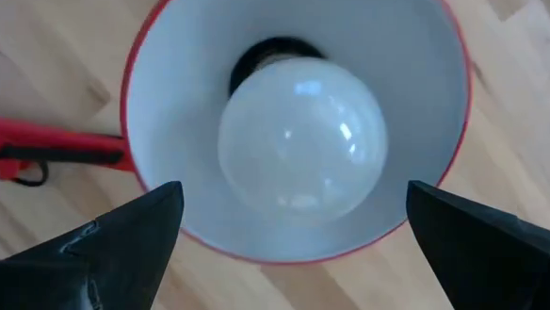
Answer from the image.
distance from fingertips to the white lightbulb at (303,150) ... 0.02 metres
